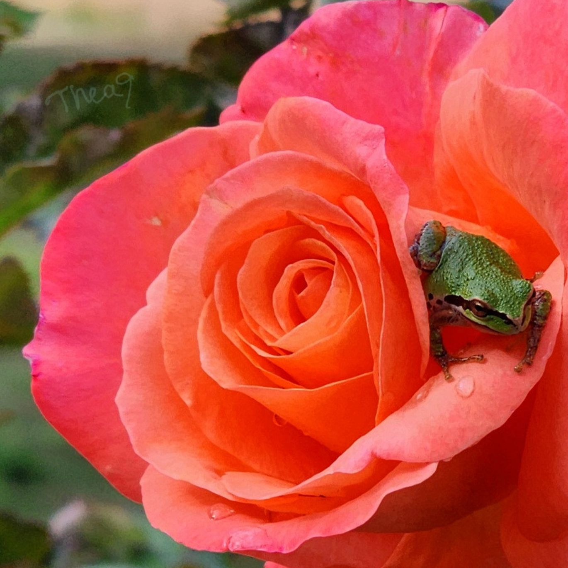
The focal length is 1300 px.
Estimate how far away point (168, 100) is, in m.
0.29
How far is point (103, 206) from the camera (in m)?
0.20
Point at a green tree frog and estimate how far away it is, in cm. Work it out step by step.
Position in the image: (475, 290)
Edges: (417, 235), (536, 348)
Apparent size = sqrt((536 - 417)**2 + (348 - 235)**2) = 164 px
Physical size ~ 2.2 cm
Depth = focal length * physical size / apparent size = 1300 * 2.2 / 164 = 17.4 cm
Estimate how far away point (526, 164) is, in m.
0.16
